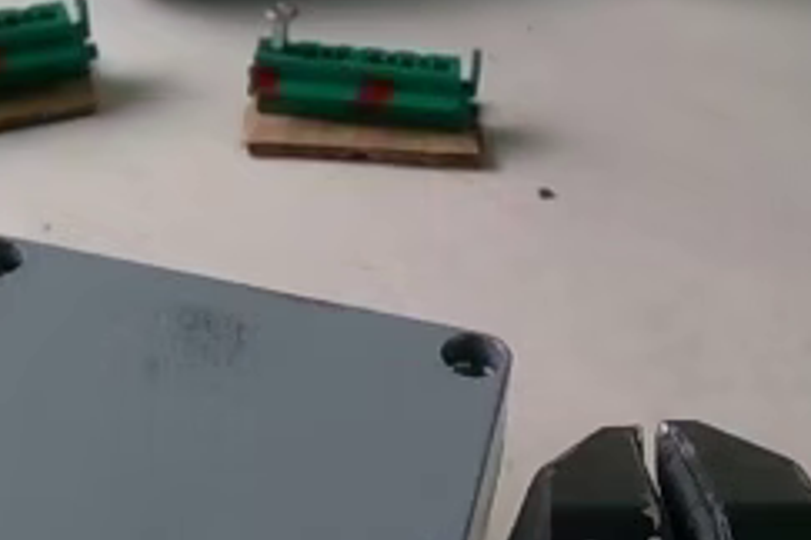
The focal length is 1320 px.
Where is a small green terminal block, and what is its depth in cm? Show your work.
Position in the image: (308, 81)
Edges: (254, 54), (478, 107)
Apparent size = sqrt((478 - 254)**2 + (107 - 54)**2) = 230 px
Actual size ~ 4.7 cm
Depth = focal length * actual size / apparent size = 1320 * 4.7 / 230 = 27.0 cm
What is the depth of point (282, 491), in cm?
14.4
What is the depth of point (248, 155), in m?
0.274
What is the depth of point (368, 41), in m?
0.307
